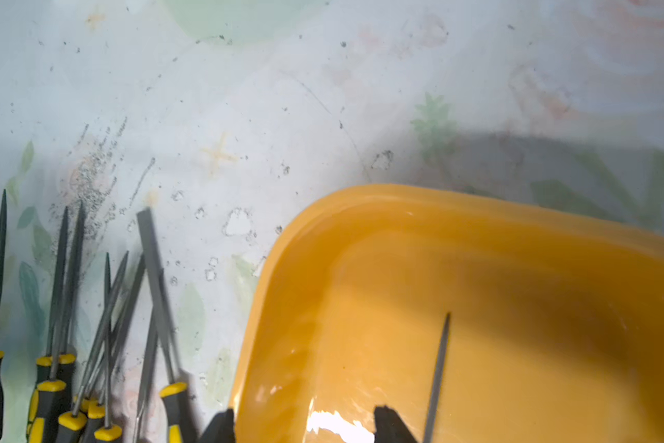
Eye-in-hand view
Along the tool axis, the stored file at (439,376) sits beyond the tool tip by 6.2 cm.
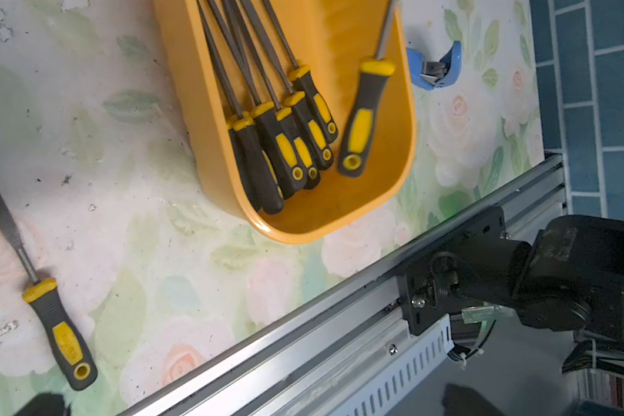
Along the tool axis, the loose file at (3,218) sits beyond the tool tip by 10.6 cm.
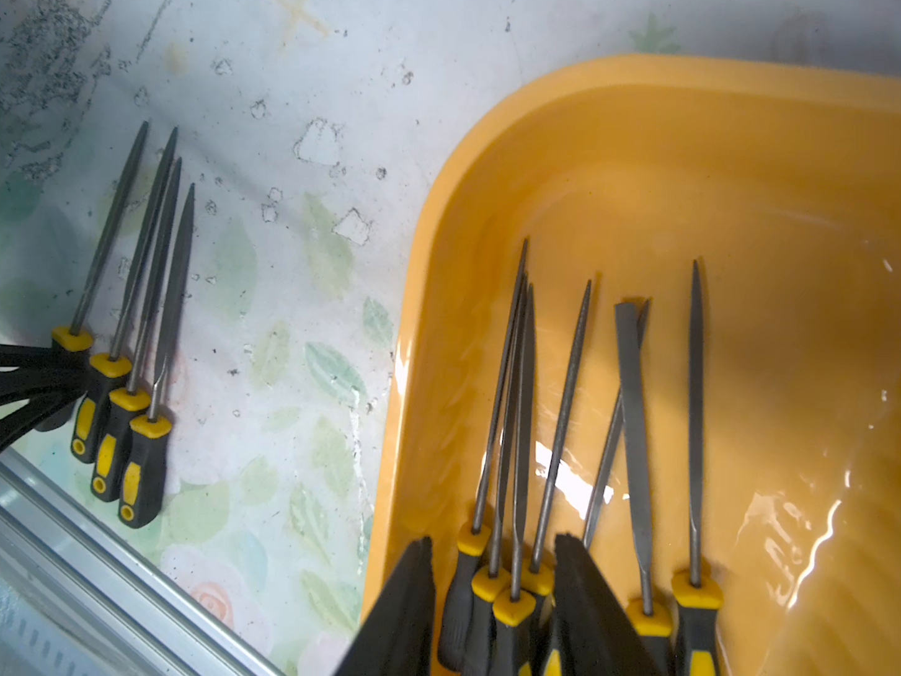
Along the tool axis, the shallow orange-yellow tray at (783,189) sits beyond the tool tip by 7.8 cm.
